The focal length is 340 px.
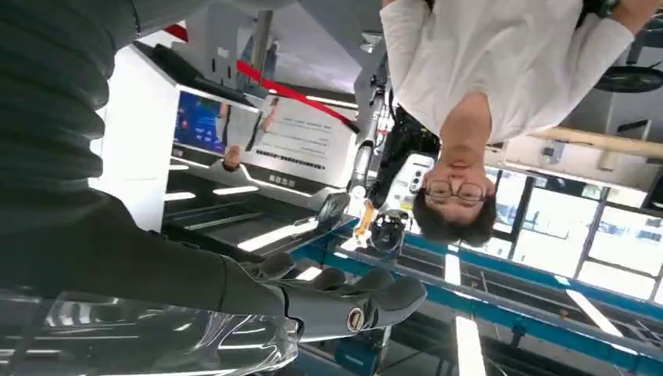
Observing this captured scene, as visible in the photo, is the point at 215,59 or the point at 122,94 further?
the point at 122,94

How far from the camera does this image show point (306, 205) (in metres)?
7.81

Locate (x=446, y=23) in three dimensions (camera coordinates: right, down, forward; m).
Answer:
(0.281, -0.411, 0.826)

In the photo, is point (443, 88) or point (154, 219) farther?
point (154, 219)

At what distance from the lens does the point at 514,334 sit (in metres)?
4.02

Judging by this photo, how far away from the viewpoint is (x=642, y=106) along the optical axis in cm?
211.1

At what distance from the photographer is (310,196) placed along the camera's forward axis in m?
7.79

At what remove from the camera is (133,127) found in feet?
10.79

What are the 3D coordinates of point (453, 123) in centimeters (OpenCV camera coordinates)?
(31.3, -17.3, 87.3)

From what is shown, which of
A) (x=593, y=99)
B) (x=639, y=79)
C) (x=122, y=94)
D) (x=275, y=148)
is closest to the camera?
(x=639, y=79)

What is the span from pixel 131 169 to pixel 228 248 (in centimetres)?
146.4

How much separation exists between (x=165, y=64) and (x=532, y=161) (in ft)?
8.62

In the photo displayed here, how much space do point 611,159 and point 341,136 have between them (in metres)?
5.52

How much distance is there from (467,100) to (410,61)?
0.587 ft

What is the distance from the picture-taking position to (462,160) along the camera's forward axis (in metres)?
0.84

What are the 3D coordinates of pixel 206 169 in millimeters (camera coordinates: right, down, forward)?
(-2922, -491, 7910)

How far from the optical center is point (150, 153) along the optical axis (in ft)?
11.56

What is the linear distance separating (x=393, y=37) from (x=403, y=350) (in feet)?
10.58

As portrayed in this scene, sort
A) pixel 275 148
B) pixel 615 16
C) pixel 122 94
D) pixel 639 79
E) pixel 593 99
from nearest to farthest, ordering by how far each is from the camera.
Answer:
pixel 615 16 < pixel 639 79 < pixel 593 99 < pixel 122 94 < pixel 275 148

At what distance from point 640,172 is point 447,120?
2.41m

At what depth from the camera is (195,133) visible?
8045mm

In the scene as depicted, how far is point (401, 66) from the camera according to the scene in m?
0.88

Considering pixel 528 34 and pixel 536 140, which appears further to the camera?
pixel 536 140
